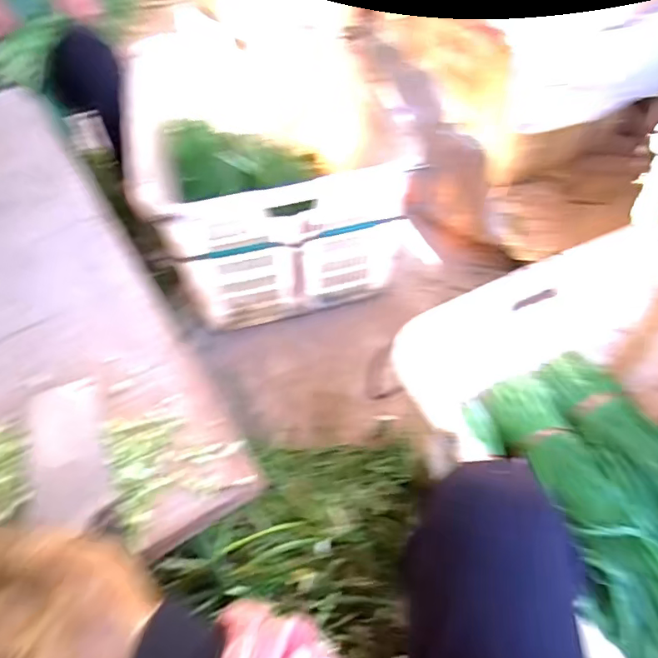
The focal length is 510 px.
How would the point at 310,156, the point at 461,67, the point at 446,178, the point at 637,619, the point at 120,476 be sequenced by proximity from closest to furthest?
the point at 120,476, the point at 637,619, the point at 446,178, the point at 461,67, the point at 310,156

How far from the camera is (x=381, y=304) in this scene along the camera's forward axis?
1.10m

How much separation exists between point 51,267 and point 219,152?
611 millimetres

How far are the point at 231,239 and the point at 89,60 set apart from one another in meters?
0.54

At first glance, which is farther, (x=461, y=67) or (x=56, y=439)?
(x=461, y=67)

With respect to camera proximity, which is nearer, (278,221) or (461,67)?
(278,221)

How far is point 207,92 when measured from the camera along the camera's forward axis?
1325 mm

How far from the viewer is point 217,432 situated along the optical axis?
1.731 ft

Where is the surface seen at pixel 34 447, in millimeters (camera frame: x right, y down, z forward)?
(-286, 115, 499)

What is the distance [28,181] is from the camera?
0.78 metres

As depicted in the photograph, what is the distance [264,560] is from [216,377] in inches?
17.61

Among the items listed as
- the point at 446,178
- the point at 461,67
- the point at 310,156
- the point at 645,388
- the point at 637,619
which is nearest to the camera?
the point at 637,619

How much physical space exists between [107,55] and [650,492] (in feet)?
4.07

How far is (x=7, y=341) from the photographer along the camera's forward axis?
0.60m

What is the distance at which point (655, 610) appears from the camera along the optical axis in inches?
22.81

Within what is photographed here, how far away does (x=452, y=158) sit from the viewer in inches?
39.64

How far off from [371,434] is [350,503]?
20.6 cm

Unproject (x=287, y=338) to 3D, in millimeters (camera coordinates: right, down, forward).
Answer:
(-87, 20, 1081)

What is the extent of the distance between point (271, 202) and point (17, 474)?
52.4 centimetres

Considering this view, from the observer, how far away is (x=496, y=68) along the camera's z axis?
1.16 metres

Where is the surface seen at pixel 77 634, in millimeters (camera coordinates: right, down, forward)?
(-115, 139, 235)

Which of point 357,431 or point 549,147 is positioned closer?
point 357,431

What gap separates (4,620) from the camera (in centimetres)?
23.3
